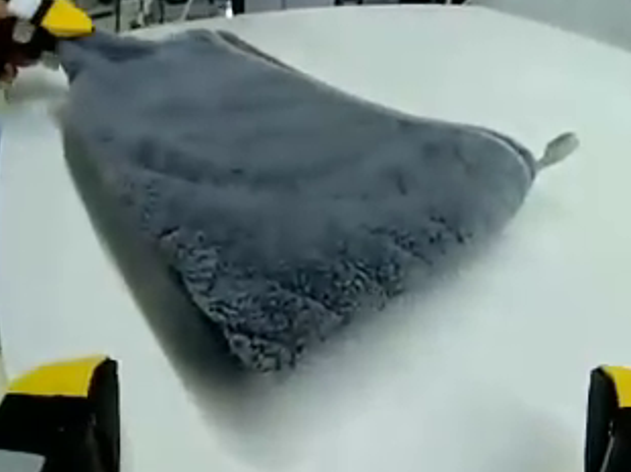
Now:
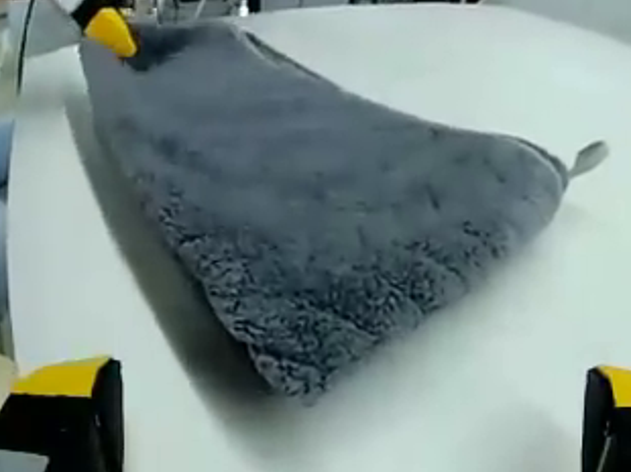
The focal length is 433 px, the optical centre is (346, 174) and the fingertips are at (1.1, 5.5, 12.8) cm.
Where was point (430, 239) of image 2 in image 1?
[396, 225]
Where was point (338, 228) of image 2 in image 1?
[308, 216]
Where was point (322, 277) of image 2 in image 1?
[292, 261]
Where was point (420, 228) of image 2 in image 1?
[386, 215]
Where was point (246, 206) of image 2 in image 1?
[222, 197]
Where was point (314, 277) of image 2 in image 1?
[284, 261]
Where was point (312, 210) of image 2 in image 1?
[284, 200]
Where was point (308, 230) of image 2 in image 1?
[279, 218]
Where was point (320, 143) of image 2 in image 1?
[294, 136]
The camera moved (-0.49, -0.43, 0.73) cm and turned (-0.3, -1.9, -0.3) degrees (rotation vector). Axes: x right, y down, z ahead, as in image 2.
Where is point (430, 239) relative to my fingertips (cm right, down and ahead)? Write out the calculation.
Match in image 1: (396, 225)
Lens distortion: too large to triangulate
Depth ~ 15.1 cm
Right of the camera = (x - centre x) * depth / focal length = (430 - 346) * 15.1 / 433 = 2.9 cm
Down from the camera = (y - centre y) * depth / focal length = (239 - 174) * 15.1 / 433 = 2.3 cm
Offset = (right, down, depth) - fingertips = (2.9, 2.3, 15.1) - (1.1, 5.5, 12.8) = (1.8, -3.2, 2.3) cm
Between the fingers? no
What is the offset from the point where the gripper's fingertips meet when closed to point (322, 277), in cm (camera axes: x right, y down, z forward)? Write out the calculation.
Match in image 1: (292, 261)
Lens distortion: small
Corrected for the turn = (292, 261) rotated by (0.3, 1.9, 0.3) degrees = (306, 258)
Disparity in y = 258 - 277 = -19 px
Pixels from centre = 258 - 174 = 84 px
Depth = (focal length * move down - pixels from centre * move ahead) / disparity = (433 * (-0.43) - 84 * 0.73) / (-19) = (-186.19 - 61.32) / (-19) = -247.51 / (-19) = 13.0 cm
Right of the camera = (x - centre x) * depth / focal length = (322 - 346) * 13.0 / 433 = -0.7 cm
Down from the camera = (y - centre y) * depth / focal length = (277 - 174) * 13.0 / 433 = 3.1 cm
Offset = (right, down, depth) - fingertips = (-0.7, 3.1, 13.0) - (1.1, 5.5, 12.8) = (-1.8, -2.4, 0.2) cm
Between the fingers? no
